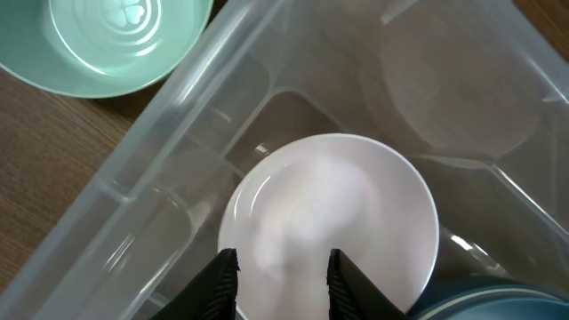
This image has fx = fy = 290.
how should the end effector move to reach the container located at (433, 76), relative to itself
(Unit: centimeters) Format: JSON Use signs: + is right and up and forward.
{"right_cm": 11.0, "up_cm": 3.5, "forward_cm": 14.6}
